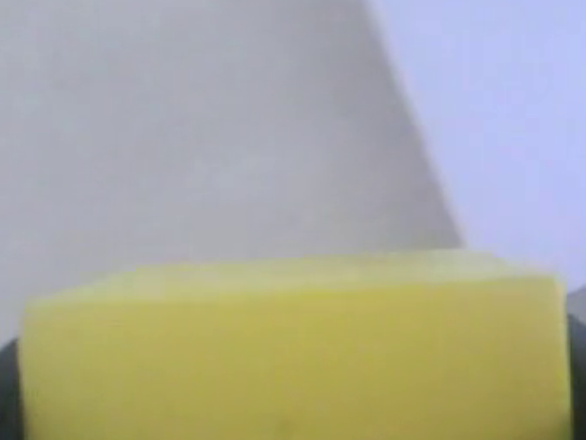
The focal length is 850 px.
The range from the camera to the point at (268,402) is 0.095 meters.
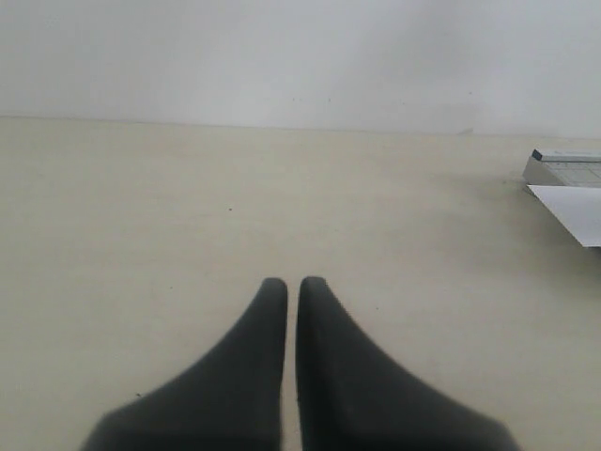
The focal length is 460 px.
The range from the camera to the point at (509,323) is 0.387 meters.
